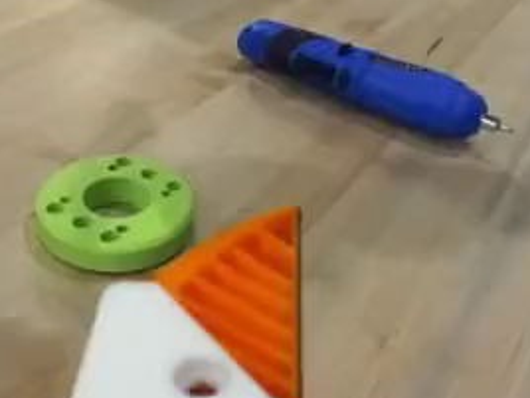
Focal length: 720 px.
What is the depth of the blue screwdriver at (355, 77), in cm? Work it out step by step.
Actual size ≈ 22.9 cm
Edge pixels: (238, 38), (510, 129)
Size in pixels = √((510 - 238)² + (129 - 38)²) = 287 px
Distance from the camera = focal length · actual size / size in pixels = 720 · 22.9 / 287 = 57.4 cm
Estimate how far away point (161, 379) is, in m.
0.13
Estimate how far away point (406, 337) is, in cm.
38.1
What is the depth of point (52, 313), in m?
0.36
